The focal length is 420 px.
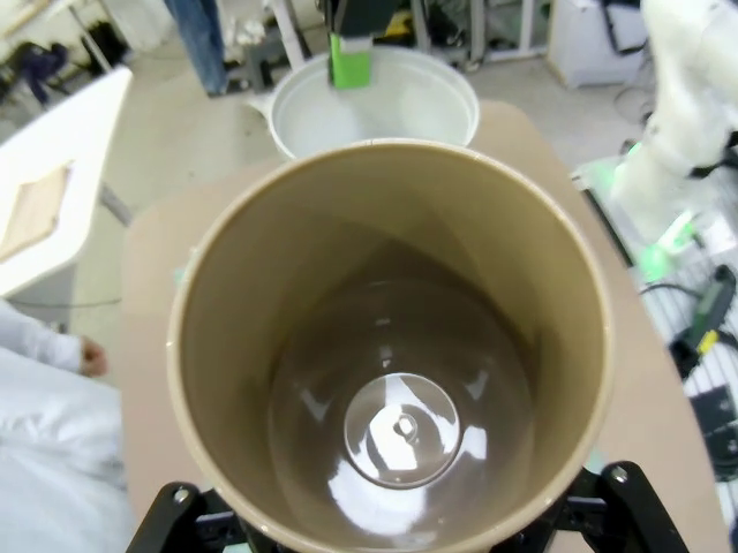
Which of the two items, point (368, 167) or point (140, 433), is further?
point (140, 433)

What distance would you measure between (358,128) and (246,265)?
0.171 metres

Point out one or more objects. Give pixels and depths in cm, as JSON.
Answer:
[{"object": "brown cup", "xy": [392, 380], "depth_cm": 15.5}]

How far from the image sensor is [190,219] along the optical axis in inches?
20.82

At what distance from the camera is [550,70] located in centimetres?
191.9

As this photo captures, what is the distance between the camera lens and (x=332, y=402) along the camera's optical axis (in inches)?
5.86

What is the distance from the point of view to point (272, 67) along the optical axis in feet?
6.459

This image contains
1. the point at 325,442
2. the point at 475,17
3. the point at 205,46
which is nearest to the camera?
the point at 325,442

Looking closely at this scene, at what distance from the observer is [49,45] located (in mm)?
2057

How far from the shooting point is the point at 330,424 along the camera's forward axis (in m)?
0.146

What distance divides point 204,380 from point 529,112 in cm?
205.4

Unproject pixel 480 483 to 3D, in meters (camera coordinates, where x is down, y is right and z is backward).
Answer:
(0.064, 0.035, -0.121)

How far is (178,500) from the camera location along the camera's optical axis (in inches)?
3.34

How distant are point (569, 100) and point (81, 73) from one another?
3.685 m

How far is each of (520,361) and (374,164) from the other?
78 mm

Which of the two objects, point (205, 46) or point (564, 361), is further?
point (205, 46)

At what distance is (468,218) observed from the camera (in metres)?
0.119

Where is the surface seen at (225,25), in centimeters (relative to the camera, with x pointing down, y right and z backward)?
(-151.5, -84.9, -205.0)
